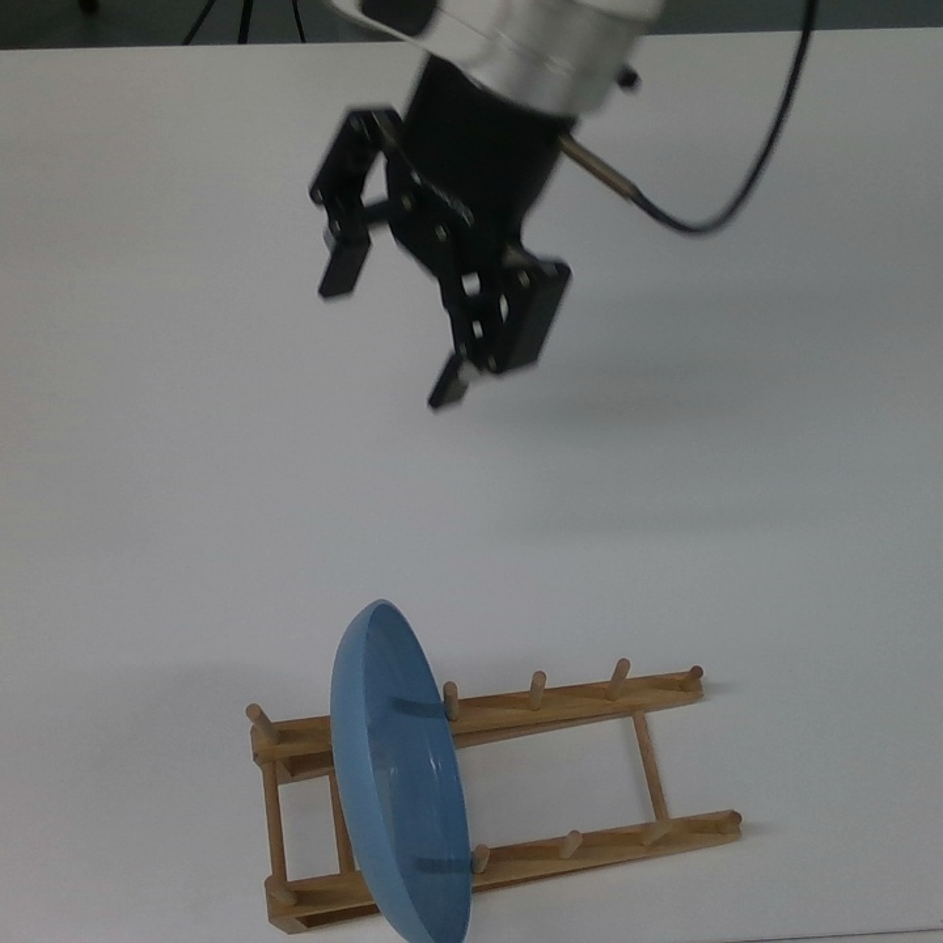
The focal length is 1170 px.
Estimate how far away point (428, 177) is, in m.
0.520
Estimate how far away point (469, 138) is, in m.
0.503
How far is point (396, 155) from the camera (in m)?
0.563
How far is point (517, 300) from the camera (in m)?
0.537
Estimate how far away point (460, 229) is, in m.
0.550
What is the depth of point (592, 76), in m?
0.487
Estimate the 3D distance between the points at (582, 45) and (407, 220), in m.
0.135
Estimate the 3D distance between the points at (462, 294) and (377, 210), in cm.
6.3
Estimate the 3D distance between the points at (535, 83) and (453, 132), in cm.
4.5
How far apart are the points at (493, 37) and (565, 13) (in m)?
0.031
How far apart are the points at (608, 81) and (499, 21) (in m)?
0.058
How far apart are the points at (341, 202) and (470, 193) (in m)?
0.110
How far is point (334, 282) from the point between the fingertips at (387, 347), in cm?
4.5
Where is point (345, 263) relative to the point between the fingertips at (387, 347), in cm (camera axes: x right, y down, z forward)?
-2.2, -4.4, -0.2
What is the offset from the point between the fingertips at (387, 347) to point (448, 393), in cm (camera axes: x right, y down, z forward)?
3.4, 2.6, -2.9
